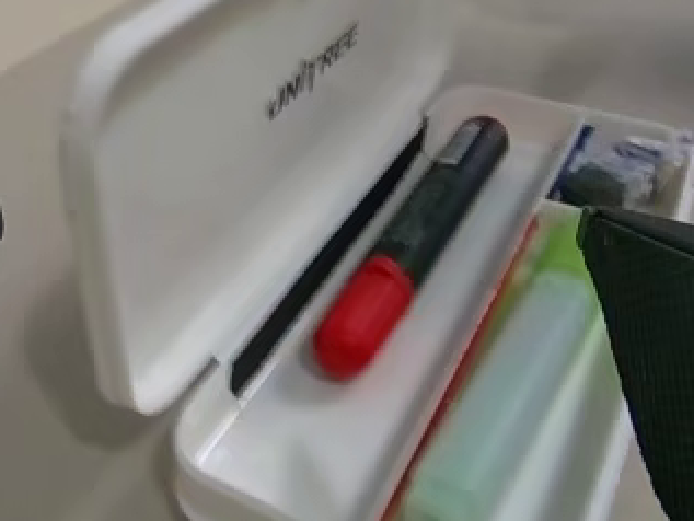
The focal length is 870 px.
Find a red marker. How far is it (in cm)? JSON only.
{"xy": [377, 294], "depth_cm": 22.6}
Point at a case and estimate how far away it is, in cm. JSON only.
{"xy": [250, 125], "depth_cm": 20.6}
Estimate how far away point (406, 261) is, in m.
0.24
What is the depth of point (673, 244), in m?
0.08
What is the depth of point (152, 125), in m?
0.17
